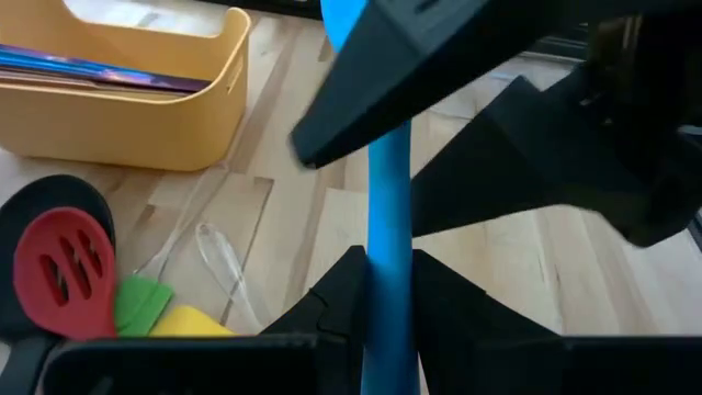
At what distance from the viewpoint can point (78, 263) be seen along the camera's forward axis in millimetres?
217

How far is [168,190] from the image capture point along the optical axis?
27.7 centimetres

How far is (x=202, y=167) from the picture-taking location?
0.284 metres

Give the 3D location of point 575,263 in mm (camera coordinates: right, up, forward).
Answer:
(172, -49, 275)

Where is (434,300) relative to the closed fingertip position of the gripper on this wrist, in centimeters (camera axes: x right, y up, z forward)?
(0.7, -0.2, -3.4)

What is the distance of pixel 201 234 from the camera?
0.840ft

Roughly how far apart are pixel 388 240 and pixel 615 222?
7.3 centimetres

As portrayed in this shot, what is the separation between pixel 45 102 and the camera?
223 millimetres

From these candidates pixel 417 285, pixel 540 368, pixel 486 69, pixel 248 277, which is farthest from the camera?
pixel 248 277

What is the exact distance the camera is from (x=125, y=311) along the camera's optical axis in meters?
0.213

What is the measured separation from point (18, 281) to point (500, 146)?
0.862 feet

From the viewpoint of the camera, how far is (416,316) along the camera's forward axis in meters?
0.090

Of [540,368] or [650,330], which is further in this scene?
[650,330]

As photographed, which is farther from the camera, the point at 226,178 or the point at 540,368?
the point at 226,178

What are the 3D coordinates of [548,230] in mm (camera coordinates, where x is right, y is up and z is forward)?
(161, -25, 292)

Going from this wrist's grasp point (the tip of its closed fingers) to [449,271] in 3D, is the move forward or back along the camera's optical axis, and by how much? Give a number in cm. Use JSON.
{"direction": "back", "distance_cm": 2.2}

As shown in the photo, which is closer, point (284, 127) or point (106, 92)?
point (106, 92)

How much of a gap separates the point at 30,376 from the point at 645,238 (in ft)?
0.940

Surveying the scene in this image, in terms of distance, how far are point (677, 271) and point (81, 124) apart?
1.502 ft

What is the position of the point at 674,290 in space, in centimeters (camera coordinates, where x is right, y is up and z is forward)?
(24.5, -6.8, 26.9)

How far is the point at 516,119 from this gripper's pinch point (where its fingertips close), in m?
0.064

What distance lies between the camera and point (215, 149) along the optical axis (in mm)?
279

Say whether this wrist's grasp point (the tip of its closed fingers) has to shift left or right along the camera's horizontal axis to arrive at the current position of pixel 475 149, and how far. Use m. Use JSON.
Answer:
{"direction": "right", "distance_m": 0.030}

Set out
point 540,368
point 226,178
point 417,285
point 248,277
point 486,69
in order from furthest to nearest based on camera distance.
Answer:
point 226,178 > point 248,277 > point 417,285 > point 486,69 > point 540,368

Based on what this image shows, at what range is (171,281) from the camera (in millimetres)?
232

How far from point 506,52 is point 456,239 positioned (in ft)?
0.753

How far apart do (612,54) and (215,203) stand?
0.256m
